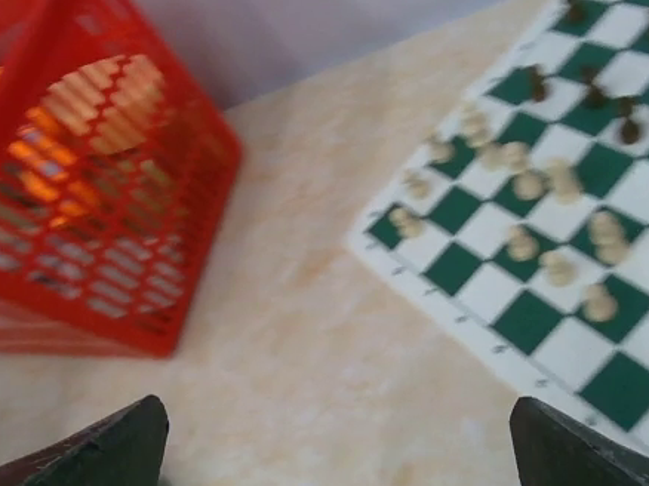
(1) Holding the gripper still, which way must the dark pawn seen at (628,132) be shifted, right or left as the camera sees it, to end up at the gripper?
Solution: left
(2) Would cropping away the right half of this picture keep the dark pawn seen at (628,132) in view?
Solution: no
